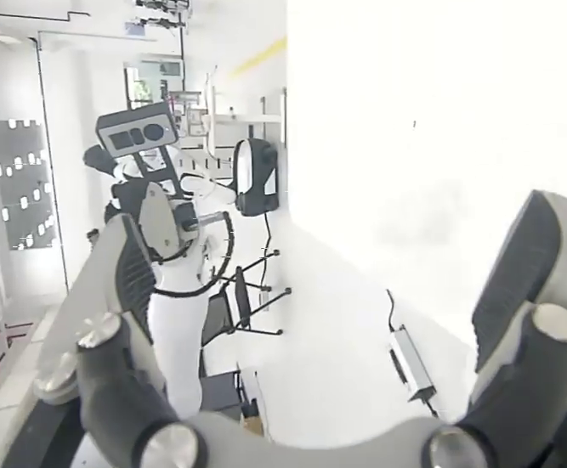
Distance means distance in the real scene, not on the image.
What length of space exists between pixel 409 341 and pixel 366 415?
0.753 m

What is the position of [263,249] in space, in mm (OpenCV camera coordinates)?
(-185, 129, 3997)

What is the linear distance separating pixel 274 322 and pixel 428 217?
367.0cm

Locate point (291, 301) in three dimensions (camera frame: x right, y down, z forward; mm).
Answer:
(87, 564, 3383)

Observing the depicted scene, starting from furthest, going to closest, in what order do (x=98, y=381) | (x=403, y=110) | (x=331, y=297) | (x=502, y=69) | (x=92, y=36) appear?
1. (x=92, y=36)
2. (x=331, y=297)
3. (x=403, y=110)
4. (x=502, y=69)
5. (x=98, y=381)

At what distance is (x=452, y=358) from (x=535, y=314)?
1520 millimetres

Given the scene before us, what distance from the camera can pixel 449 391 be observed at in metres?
1.456

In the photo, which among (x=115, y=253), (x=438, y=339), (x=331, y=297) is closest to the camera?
(x=115, y=253)

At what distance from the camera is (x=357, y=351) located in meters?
2.216

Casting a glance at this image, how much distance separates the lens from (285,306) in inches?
140.81

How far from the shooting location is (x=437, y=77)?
349 mm

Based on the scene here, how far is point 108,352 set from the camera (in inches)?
3.36

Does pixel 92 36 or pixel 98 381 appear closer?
pixel 98 381

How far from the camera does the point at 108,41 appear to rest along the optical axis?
620.6cm

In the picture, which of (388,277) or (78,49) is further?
(78,49)

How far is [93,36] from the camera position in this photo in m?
6.144

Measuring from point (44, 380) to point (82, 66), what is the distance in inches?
297.94

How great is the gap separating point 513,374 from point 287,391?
394.8cm

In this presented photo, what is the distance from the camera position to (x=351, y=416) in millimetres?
2381

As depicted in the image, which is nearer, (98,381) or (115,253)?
(98,381)

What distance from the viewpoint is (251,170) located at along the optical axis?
10.264 ft

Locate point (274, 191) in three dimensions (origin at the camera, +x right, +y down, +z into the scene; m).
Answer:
(-0.063, -0.390, 3.317)

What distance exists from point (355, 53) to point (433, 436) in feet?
1.746
